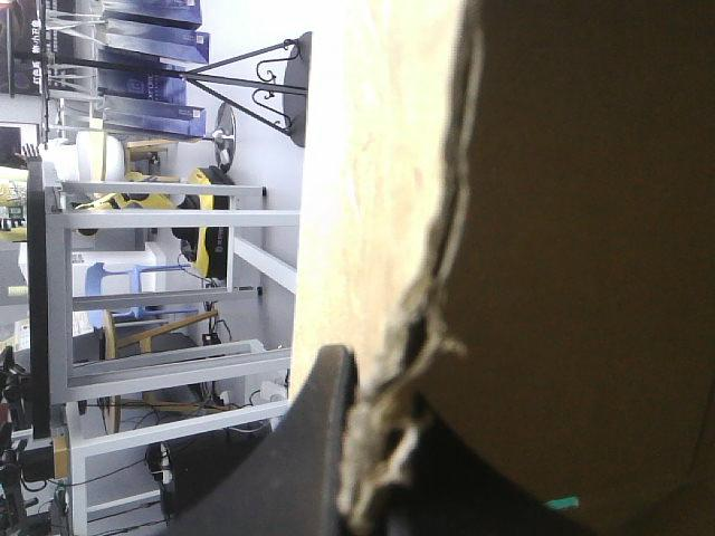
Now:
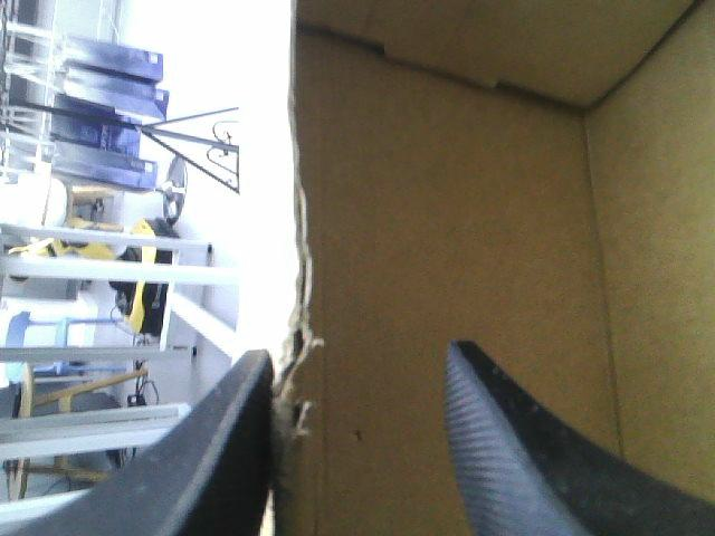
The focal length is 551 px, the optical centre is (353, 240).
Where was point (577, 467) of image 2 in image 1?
on the gripper
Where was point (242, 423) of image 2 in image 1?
on the gripper
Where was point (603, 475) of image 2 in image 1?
on the gripper
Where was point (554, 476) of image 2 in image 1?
on the gripper
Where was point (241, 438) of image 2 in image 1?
on the gripper
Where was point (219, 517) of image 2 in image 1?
on the gripper
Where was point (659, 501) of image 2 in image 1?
on the gripper
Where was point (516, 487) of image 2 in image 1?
on the gripper
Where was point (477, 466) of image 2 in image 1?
on the gripper
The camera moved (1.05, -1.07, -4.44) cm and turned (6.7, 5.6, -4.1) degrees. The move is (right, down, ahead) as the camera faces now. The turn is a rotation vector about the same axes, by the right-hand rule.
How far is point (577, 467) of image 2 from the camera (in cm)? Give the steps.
In image 1: it moves with the camera, so can't triangulate
Depth by eye ≈ 7.1 cm
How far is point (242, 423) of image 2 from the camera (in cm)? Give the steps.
In image 1: it moves with the camera, so can't triangulate
Depth by eye ≈ 9.2 cm
